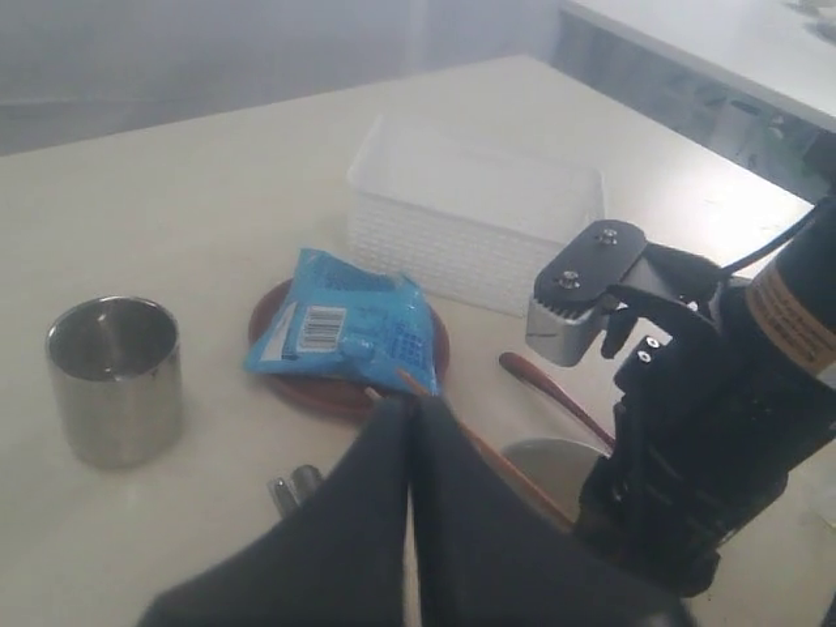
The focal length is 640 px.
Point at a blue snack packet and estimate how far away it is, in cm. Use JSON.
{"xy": [349, 323], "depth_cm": 43.7}
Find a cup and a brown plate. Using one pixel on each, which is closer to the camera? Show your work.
Cup: pixel (114, 346), depth ≈ 37.9 cm
Brown plate: pixel (337, 397), depth ≈ 44.0 cm
Comparison: 37.9 < 44.0
Closer: cup
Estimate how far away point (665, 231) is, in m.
0.710
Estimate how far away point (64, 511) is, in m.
0.366
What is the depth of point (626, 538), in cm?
28.0
